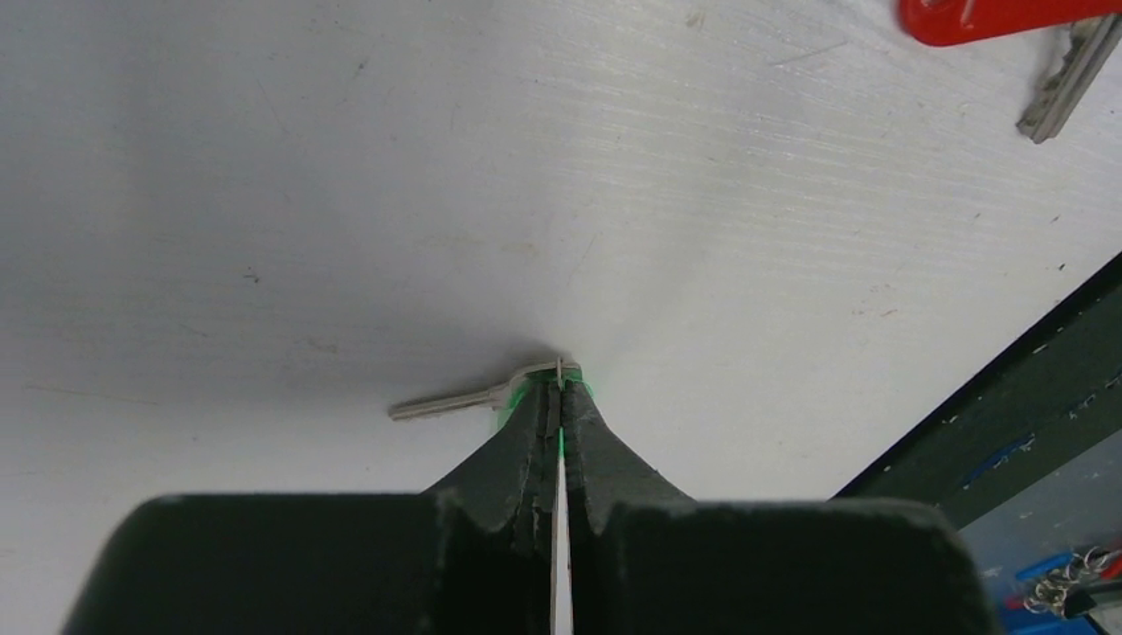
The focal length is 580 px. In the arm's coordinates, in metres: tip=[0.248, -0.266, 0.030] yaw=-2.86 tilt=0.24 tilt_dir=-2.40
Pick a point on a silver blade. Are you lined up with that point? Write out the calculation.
Silver blade: at (443, 404)
Spot straight below the gripper: (556, 369)
Offset right in the picture ≈ -0.031 m
Offset up in the picture ≈ -0.006 m
Picture right, in the arm's axes = (cos(yaw), sin(yaw)) = (cos(-2.86), sin(-2.86)) = (-0.961, -0.278)
Picture up, in the arm's axes = (-sin(yaw), cos(yaw)) = (0.278, -0.961)
Move = offset right × picture right + offset up × picture up = -0.031 × (-0.961, -0.278) + (-0.006) × (0.278, -0.961) = (0.028, 0.014) m
Goal = tip + move = (0.248, -0.266) + (0.028, 0.014) = (0.276, -0.252) m
Length of the move = √(0.028² + 0.014²) = 0.031 m
Lined up (within 0.02 m)? 0.031 ≥ 0.02, so no
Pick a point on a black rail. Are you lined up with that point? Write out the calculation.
Black rail: at (1006, 410)
Spot straight below the gripper: (556, 369)
Offset right in the picture ≈ 0.201 m
Offset up in the picture ≈ -0.085 m
Picture right, in the arm's axes = (cos(yaw), sin(yaw)) = (cos(-2.86), sin(-2.86)) = (-0.961, -0.278)
Picture up, in the arm's axes = (-sin(yaw), cos(yaw)) = (0.278, -0.961)
Move = offset right × picture right + offset up × picture up = 0.201 × (-0.961, -0.278) + (-0.085) × (0.278, -0.961) = (-0.217, 0.026) m
Goal = tip + move = (0.248, -0.266) + (-0.217, 0.026) = (0.031, -0.240) m
Length of the move = √((-0.217)² + 0.026²) = 0.219 m
Lined up (within 0.02 m)? 0.219 ≥ 0.02, so no
